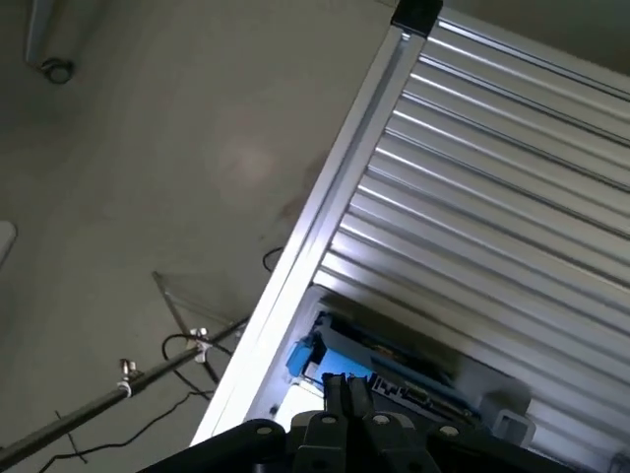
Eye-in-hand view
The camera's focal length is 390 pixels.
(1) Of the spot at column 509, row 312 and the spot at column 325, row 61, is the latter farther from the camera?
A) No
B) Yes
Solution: B) Yes
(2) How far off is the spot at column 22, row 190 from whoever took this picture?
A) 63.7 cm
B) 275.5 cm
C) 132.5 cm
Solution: C) 132.5 cm
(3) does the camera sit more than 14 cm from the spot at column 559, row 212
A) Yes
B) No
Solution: A) Yes
